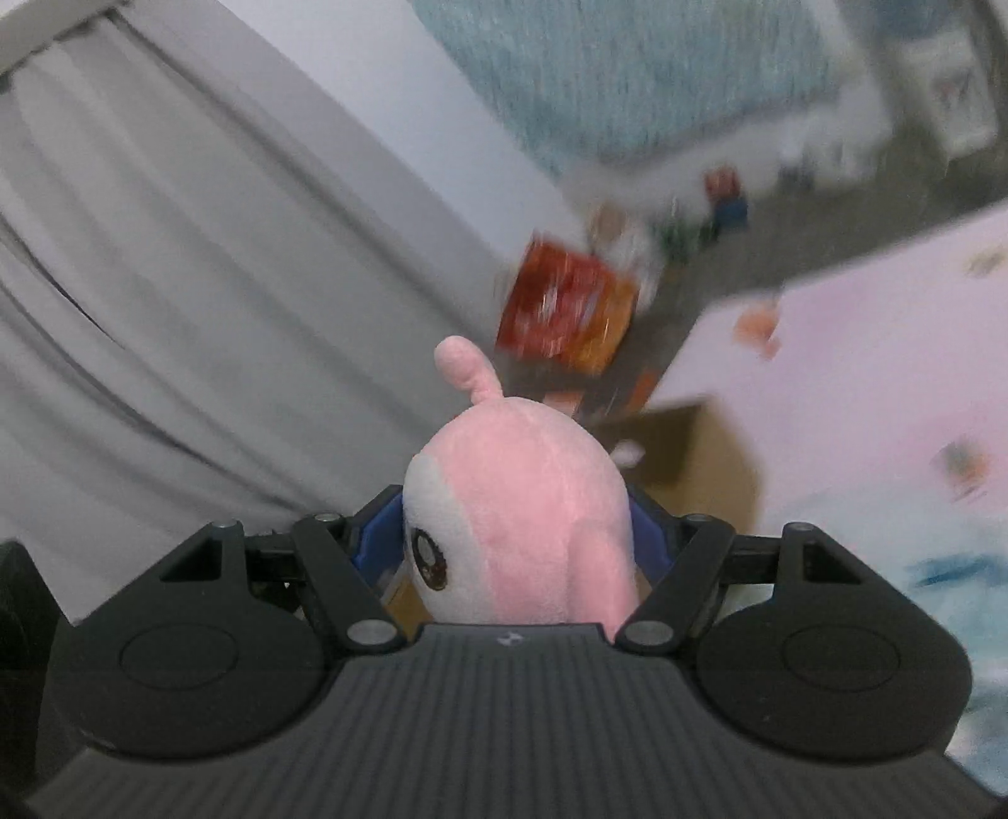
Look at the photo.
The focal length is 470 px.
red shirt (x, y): not in the image
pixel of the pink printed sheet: (882, 377)
